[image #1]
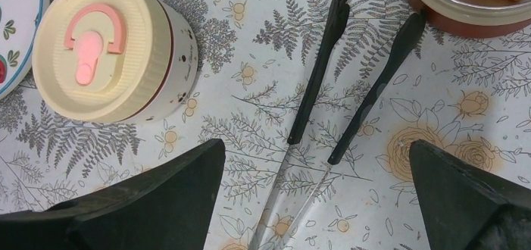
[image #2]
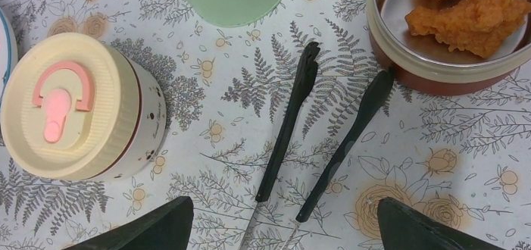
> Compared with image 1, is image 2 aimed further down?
no
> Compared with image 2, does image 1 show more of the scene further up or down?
down
